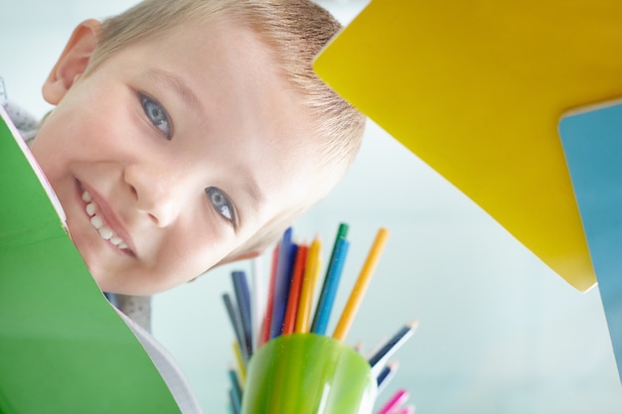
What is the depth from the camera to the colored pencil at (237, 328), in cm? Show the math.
Opposite edges: (225, 293), (248, 359)
Physical size across the line of sight: about 3.5 cm
Size in the image = sqrt((248 - 225)^2 + (359 - 293)^2) = 70 px
Focal length: about 1230 px
Depth = focal length * physical size / size in the image = 1230 * 3.5 / 70 = 61.5 cm
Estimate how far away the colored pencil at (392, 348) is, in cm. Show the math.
Opposite edges: (416, 321), (372, 373)
Physical size across the line of sight: about 3.3 cm
Size in the image = sqrt((416 - 372)^2 + (373 - 321)^2) = 68 px
Depth = focal length * physical size / size in the image = 1230 * 3.3 / 68 = 59.7 cm
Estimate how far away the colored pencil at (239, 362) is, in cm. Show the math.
Opposite edges: (233, 342), (243, 386)
Physical size across the line of sight: about 2.2 cm
Size in the image = sqrt((243 - 233)^2 + (386 - 342)^2) = 45 px
Depth = focal length * physical size / size in the image = 1230 * 2.2 / 45 = 60.1 cm
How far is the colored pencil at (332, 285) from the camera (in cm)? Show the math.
Opposite edges: (347, 224), (317, 334)
Physical size across the line of sight: about 5.4 cm
Size in the image = sqrt((347 - 317)^2 + (334 - 224)^2) = 114 px
Depth = focal length * physical size / size in the image = 1230 * 5.4 / 114 = 58.3 cm
